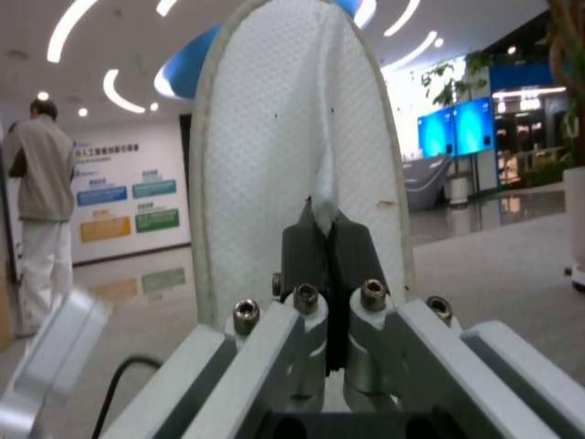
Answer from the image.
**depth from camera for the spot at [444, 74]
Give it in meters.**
6.12

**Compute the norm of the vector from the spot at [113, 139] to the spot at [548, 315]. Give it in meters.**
6.89

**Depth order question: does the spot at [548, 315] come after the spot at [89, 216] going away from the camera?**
No

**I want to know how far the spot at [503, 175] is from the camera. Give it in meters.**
5.94

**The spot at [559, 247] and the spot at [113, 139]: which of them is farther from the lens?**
spot at [113, 139]

